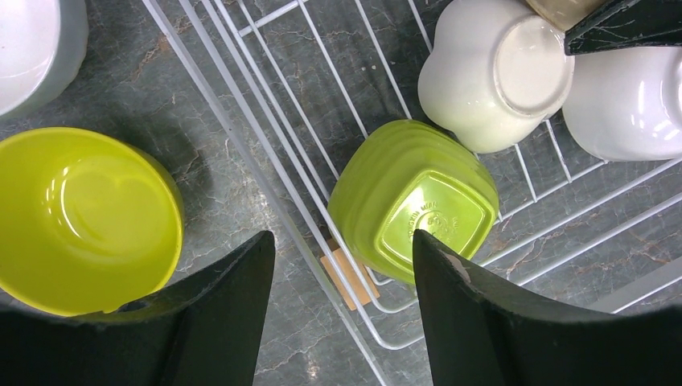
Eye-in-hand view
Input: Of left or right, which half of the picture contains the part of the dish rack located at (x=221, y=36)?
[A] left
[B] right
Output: [A]
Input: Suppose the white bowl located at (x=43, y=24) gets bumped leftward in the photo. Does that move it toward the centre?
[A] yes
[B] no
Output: [B]
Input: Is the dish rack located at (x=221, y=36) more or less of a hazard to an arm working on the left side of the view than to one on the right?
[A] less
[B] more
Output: [B]
